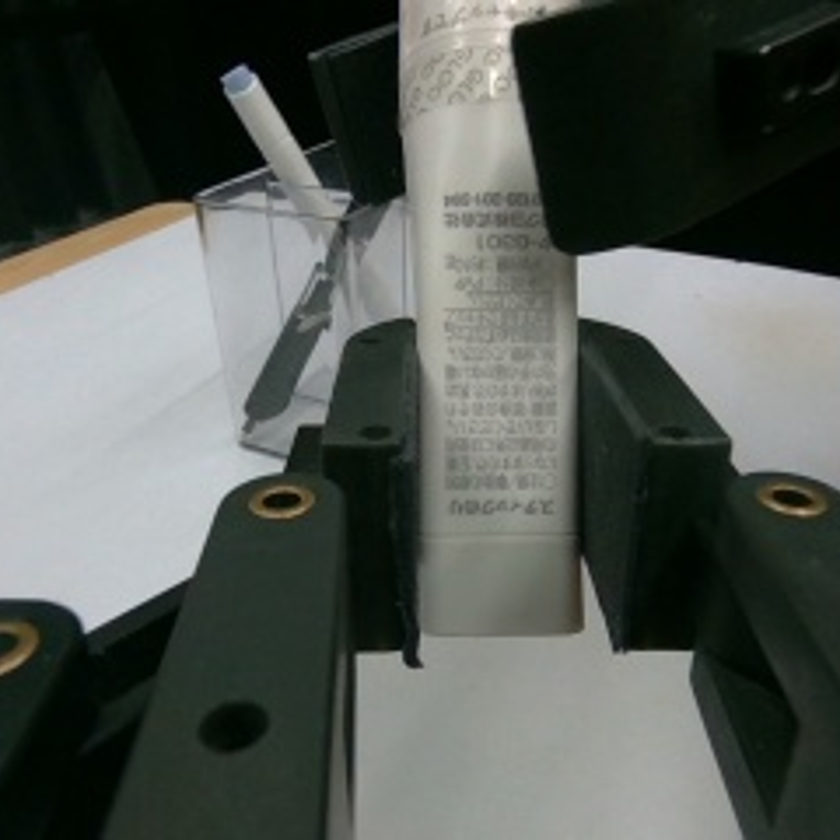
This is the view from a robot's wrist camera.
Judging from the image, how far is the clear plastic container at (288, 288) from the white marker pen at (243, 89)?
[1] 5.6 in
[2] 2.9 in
2

